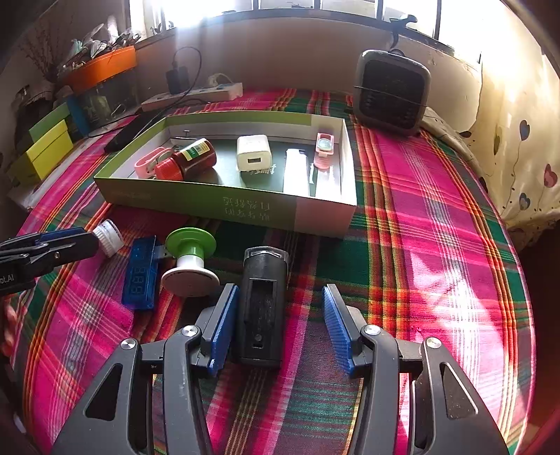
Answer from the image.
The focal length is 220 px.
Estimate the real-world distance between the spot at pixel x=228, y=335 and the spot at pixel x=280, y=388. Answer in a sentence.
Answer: The distance from the spot at pixel x=228, y=335 to the spot at pixel x=280, y=388 is 4.3 cm.
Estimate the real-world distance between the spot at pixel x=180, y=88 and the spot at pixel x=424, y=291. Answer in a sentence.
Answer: The distance from the spot at pixel x=180, y=88 to the spot at pixel x=424, y=291 is 56.5 cm.
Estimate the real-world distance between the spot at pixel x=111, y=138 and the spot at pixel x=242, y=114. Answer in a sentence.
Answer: The distance from the spot at pixel x=111, y=138 to the spot at pixel x=242, y=114 is 32.0 cm.
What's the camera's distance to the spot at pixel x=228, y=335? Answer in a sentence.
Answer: The spot at pixel x=228, y=335 appears at a camera distance of 8.9 cm.
